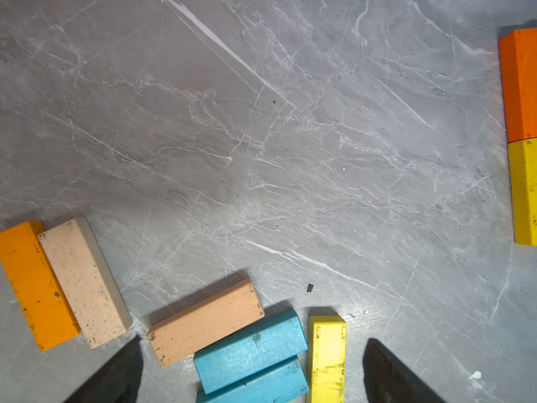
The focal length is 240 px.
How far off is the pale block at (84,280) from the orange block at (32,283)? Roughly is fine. 4 centimetres
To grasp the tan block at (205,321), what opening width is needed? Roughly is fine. 3 centimetres
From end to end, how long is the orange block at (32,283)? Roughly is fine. 9 centimetres
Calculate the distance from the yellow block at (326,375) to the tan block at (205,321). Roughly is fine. 11 centimetres
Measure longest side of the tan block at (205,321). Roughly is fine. 9 centimetres
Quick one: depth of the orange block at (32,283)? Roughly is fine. 18 centimetres
